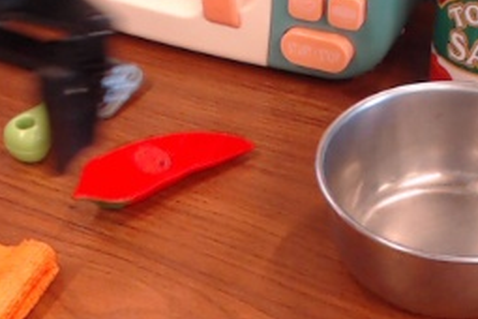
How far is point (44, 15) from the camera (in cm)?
37.5
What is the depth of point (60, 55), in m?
0.384
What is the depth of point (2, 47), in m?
0.397
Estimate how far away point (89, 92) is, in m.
0.389
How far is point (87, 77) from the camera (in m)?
0.385
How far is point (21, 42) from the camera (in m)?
0.396
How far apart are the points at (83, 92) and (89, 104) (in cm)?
0.7
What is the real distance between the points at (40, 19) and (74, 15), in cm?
1.1
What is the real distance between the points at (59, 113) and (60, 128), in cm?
0.7
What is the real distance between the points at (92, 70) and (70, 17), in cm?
1.9
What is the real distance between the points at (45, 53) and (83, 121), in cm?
2.6
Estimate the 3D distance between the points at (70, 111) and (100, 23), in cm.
3.3
